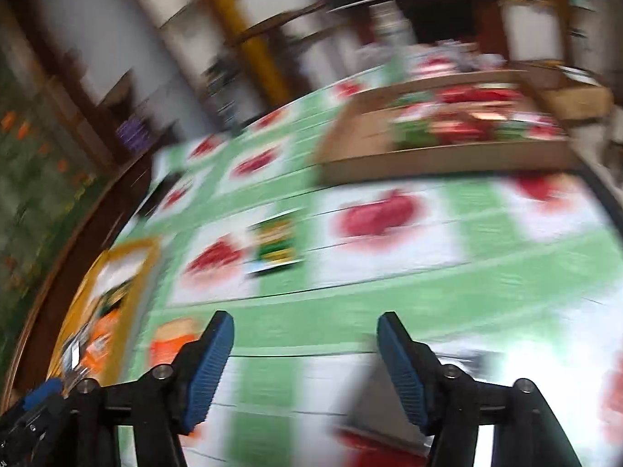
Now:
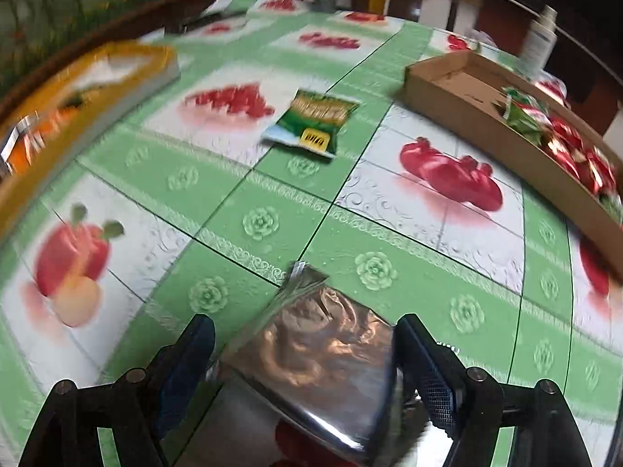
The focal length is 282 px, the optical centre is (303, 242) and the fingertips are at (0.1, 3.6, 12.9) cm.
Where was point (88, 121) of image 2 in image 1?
[129, 318]
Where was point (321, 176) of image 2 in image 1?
[297, 277]
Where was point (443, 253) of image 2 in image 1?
[397, 275]
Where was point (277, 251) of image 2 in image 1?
[293, 337]
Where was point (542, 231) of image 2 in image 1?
[470, 199]
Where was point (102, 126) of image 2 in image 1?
[139, 317]
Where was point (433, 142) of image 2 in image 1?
[359, 200]
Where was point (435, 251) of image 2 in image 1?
[391, 277]
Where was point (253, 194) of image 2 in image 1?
[261, 312]
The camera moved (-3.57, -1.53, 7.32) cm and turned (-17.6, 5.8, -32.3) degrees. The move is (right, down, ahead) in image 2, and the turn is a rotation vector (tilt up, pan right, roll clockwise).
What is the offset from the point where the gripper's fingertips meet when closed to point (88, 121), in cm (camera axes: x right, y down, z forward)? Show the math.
Same point in image 1: (129, 318)
Lens distortion: too large to triangulate
Depth ≈ 18.1 cm
Right of the camera ≈ -19.4 cm
Down from the camera ≈ -11.0 cm
From the fingertips = (right, down, depth) - fingertips = (-19.4, -11.0, 18.1) - (0.1, 3.6, 12.9) = (-19.5, -14.6, 5.2) cm
Between the fingers? no
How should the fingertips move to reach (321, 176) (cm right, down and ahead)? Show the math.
Same point in image 1: (297, 277)
Lens distortion: small
Without the rotation = (297, 277) rotated by (17.6, -5.8, 32.3) degrees = (275, 177)
Shift in x = 275 - 321 = -46 px
Pixels from centre = 275 - 303 = -28 px
Depth = (focal length * move right - pixels from centre * move ahead) / shift = (282 * (-3.57) - (-28) * 7.32) / (-46) = (-1006.74 - (-204.96)) / (-46) = -801.78 / (-46) = 17.4 cm
Right of the camera = (x - centre x) * depth / focal length = (321 - 303) * 17.4 / 282 = 1.1 cm
Down from the camera = (y - centre y) * depth / focal length = (176 - 242) * 17.4 / 282 = -4.1 cm
From the fingertips = (right, down, depth) - fingertips = (1.1, -4.1, 17.4) - (0.1, 3.6, 12.9) = (1.0, -7.7, 4.5) cm
Between the fingers? no
